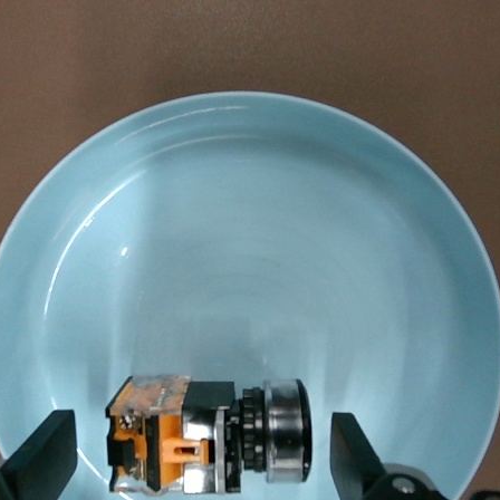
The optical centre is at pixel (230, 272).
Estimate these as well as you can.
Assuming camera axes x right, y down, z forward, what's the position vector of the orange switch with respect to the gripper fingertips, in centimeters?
(0.2, -1.2, -3.1)
